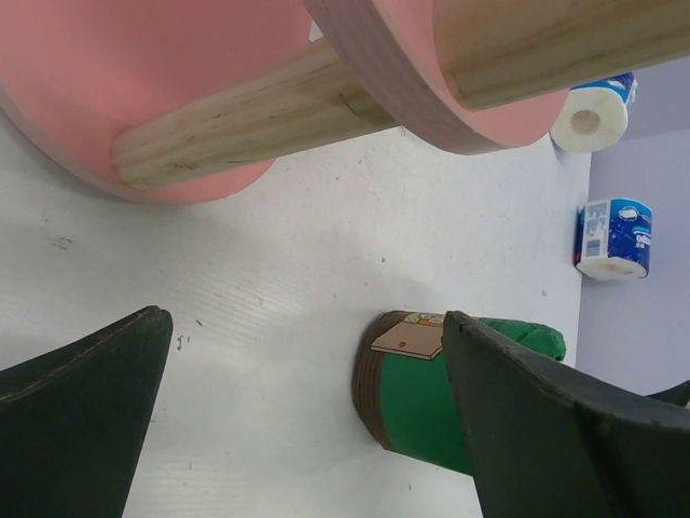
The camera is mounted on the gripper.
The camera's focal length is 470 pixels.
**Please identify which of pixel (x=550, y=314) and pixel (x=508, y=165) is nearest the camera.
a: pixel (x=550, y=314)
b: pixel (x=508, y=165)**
b: pixel (x=508, y=165)

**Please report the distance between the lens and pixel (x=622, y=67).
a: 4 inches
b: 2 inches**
a: 4 inches

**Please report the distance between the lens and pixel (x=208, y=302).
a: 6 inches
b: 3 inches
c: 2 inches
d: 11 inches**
d: 11 inches

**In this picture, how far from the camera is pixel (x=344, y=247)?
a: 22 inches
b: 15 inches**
b: 15 inches

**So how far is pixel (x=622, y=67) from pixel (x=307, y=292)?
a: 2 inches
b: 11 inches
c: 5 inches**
b: 11 inches

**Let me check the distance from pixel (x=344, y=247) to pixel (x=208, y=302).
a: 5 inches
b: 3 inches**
a: 5 inches

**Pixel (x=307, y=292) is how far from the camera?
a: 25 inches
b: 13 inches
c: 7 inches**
b: 13 inches

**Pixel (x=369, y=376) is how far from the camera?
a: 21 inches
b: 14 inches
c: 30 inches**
b: 14 inches

